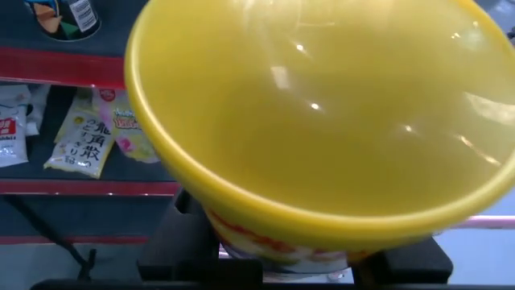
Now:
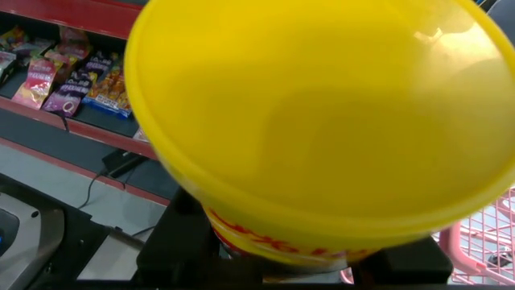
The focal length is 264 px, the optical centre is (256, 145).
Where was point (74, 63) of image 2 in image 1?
out of view
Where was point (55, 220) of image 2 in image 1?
out of view
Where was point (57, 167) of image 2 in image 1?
out of view
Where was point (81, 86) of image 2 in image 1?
out of view
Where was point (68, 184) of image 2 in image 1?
out of view
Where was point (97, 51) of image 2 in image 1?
out of view
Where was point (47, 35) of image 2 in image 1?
out of view
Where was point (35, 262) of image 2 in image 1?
out of view
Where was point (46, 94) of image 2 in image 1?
out of view
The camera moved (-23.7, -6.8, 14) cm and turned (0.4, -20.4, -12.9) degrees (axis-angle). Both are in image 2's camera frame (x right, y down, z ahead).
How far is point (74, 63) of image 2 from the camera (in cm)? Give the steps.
Match in image 1: out of view, so can't triangulate
Depth ≈ 83.2 cm
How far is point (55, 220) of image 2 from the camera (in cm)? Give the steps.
Match in image 1: out of view, so can't triangulate
Depth ≈ 31.1 cm
